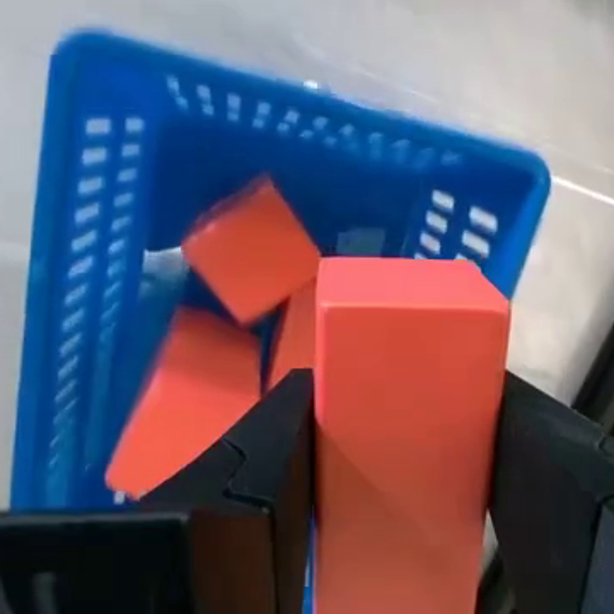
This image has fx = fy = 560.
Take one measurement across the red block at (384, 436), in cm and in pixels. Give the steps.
Actual span: about 2.8 cm
Edges: (317, 435), (493, 439)
Span in pixels = sqrt((493 - 317)^2 + (439 - 435)^2) = 176 px
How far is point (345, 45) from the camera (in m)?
0.17
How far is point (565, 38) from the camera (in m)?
0.19
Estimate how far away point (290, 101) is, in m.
0.12
